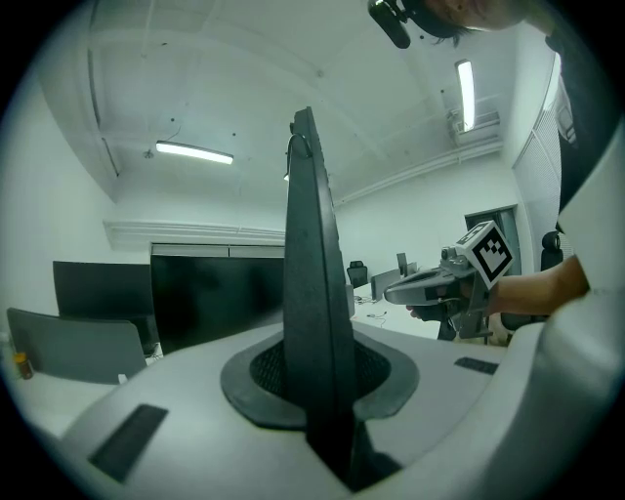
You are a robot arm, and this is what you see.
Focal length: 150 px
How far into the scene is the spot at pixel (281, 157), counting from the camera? Depth: 284.9 centimetres.
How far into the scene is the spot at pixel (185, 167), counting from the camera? Depth: 224.9 centimetres.
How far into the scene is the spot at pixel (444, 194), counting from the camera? Depth: 240.7 centimetres.
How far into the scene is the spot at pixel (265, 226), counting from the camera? Depth: 372.2 centimetres.
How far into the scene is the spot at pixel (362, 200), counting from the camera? Depth: 381.9 centimetres.
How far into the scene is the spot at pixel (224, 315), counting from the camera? Depth: 34.4 centimetres.
